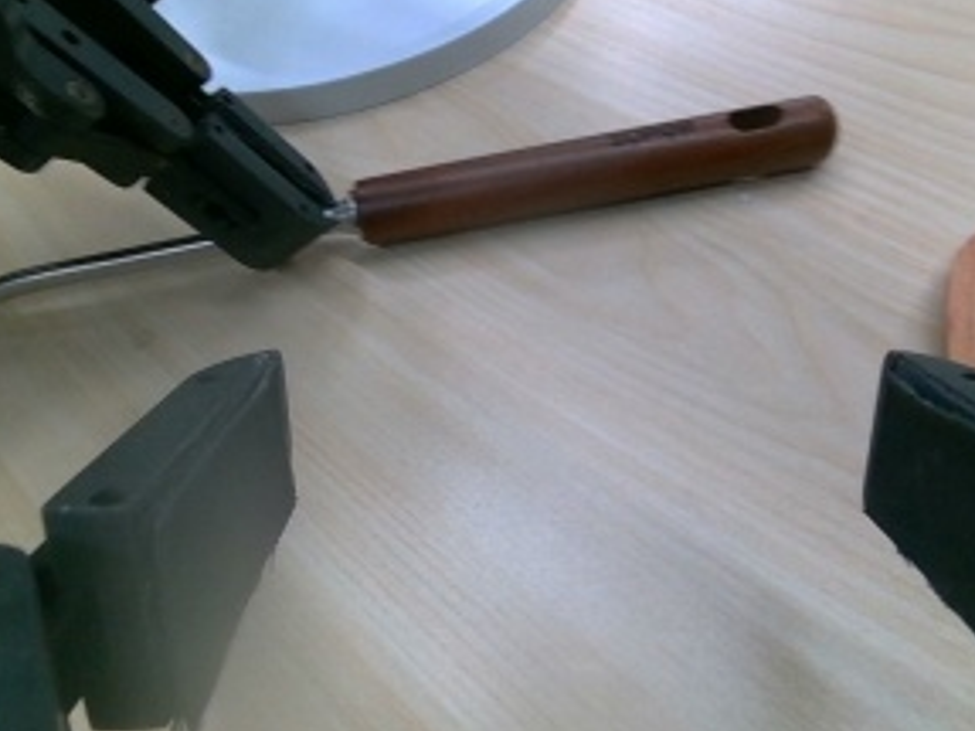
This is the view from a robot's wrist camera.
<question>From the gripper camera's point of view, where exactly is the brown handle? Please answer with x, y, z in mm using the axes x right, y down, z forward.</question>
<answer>(64, -51, 184)</answer>
